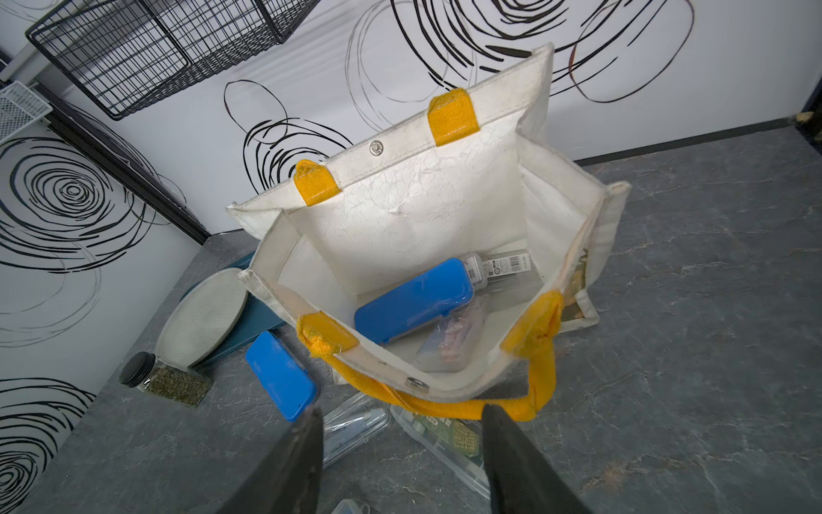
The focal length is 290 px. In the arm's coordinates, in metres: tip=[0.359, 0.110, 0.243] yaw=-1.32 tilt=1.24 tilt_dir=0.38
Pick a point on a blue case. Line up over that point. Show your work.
Blue case: pixel (414, 300)
Where the gripper would land: (497, 498)
Offset right in the image ≈ -0.050 m
Offset up in the image ≈ 0.164 m
Image right, in the arm's axes = (cos(yaw), sin(yaw)) = (cos(-1.32), sin(-1.32)) = (0.248, -0.969)
Image up, in the arm's axes = (-sin(yaw), cos(yaw)) = (0.969, 0.248)
Move = offset right × image right + offset up × image up = -0.050 × (0.248, -0.969) + 0.164 × (0.969, 0.248) = (0.147, 0.089) m
Goal = tip + move = (0.359, 0.110) + (0.147, 0.089) = (0.506, 0.199) m
Distance to move = √(0.147² + 0.089²) = 0.172 m
Lined up before moving (within 0.02 m)? 0.172 ≥ 0.02, so no
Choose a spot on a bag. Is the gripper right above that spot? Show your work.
Bag: pixel (422, 213)
Where the gripper would land: (497, 498)
Offset right in the image ≈ -0.013 m
Offset up in the image ≈ 0.205 m
Image right, in the arm's axes = (cos(yaw), sin(yaw)) = (cos(-1.32), sin(-1.32)) = (0.248, -0.969)
Image up, in the arm's axes = (-sin(yaw), cos(yaw)) = (0.969, 0.248)
Move = offset right × image right + offset up × image up = -0.013 × (0.248, -0.969) + 0.205 × (0.969, 0.248) = (0.195, 0.063) m
Goal = tip + move = (0.359, 0.110) + (0.195, 0.063) = (0.554, 0.173) m
Distance to move = √(0.195² + 0.063²) = 0.205 m
Lined up (within 0.02 m)? 0.205 ≥ 0.02, so no
